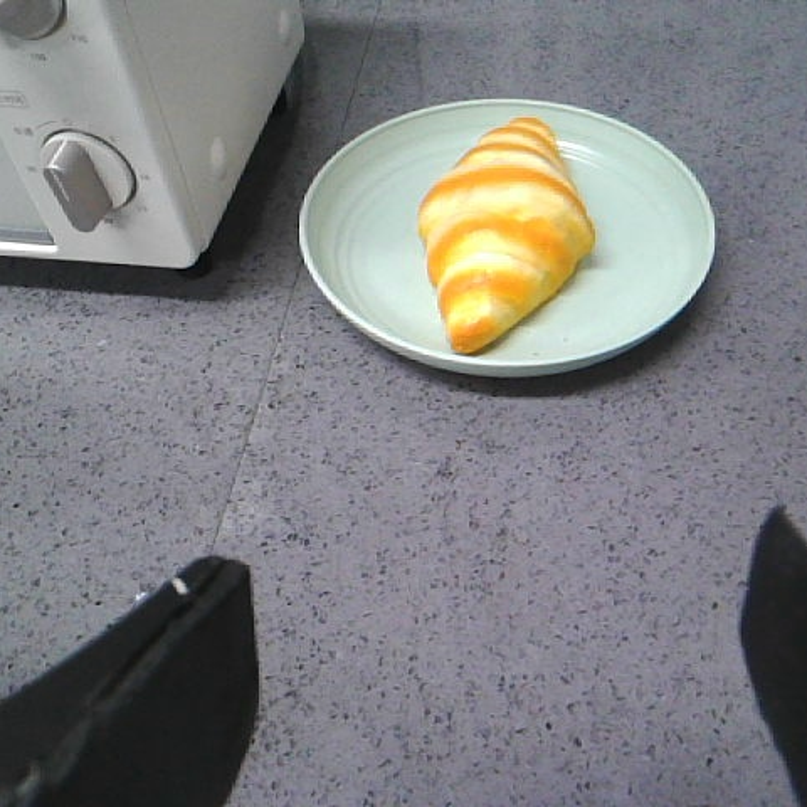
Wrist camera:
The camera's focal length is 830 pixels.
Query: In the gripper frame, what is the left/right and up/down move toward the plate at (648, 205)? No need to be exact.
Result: 3 in right, then 0 in up.
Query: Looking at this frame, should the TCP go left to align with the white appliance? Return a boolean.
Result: True
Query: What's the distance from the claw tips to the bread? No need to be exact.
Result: Approximately 10 in.
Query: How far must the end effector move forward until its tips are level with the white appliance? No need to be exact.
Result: Approximately 9 in.
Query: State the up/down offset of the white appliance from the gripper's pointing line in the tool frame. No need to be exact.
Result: 2 in up.
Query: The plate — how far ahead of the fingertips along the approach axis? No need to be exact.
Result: Approximately 13 in.
